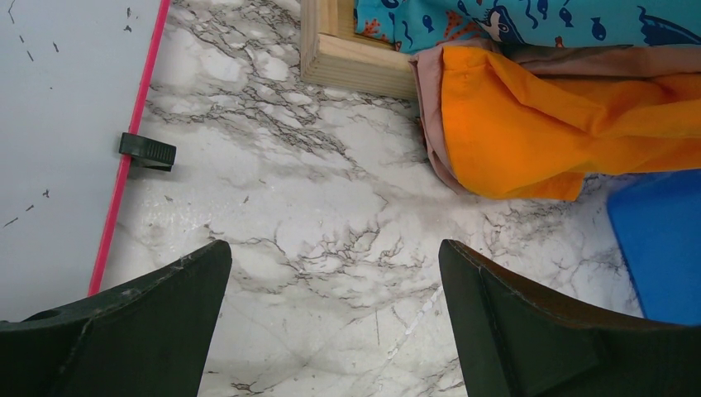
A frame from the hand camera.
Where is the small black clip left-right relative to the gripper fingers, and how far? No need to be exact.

12 centimeters to the left

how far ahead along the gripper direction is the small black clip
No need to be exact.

8 centimeters

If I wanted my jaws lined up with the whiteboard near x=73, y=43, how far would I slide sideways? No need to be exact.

14 centimeters to the left

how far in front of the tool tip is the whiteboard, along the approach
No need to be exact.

11 centimeters

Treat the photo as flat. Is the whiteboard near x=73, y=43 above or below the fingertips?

above

